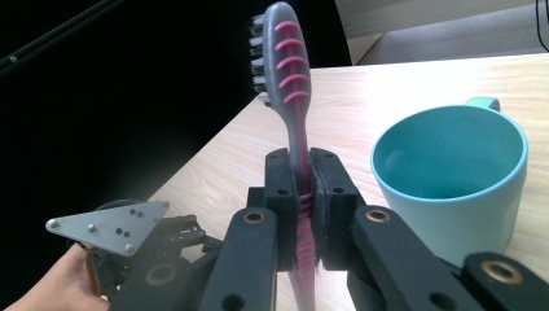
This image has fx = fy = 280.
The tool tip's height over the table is 172mm.
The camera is 242mm above the table.
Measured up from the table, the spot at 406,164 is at 62mm.
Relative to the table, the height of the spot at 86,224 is 152mm.
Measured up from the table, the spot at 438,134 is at 78mm.
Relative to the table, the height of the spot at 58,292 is 116mm.
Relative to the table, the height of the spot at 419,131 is 84mm.
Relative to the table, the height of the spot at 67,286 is 114mm.
